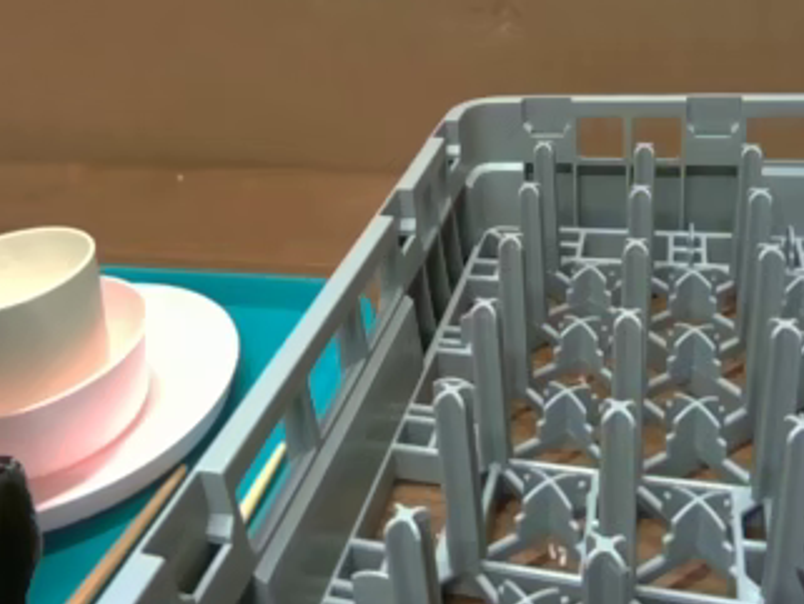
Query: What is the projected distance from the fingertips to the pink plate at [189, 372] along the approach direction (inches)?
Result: 10.1 in
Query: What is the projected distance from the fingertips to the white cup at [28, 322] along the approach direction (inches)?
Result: 8.5 in
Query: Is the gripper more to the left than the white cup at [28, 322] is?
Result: No
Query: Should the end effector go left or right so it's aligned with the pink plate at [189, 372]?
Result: Left
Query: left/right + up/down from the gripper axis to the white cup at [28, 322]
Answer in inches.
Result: Left 6.5 in; down 4.5 in
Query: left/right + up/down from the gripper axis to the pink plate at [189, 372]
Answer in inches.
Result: Left 4.5 in; down 6.7 in
